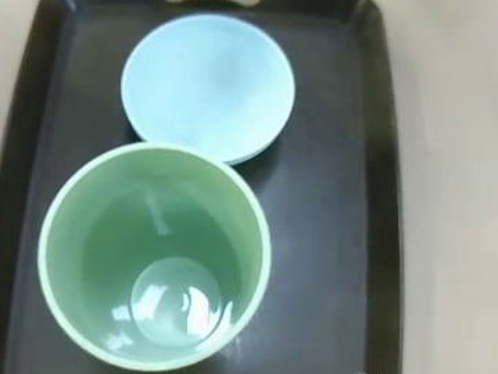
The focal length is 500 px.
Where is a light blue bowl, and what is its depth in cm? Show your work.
Pixel: (208, 88)
Opposite edges: (126, 62), (291, 106)
Size in pixels = sqrt((291 - 126)^2 + (106 - 62)^2) = 171 px
True size ≈ 11.5 cm
Distance from the camera = focal length * true size / size in pixels = 500 * 11.5 / 171 = 33.6 cm
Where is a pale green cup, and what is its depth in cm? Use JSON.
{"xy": [156, 245], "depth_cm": 31.1}
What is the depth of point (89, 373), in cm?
33.4
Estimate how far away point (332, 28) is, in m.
0.39
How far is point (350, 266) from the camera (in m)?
0.34
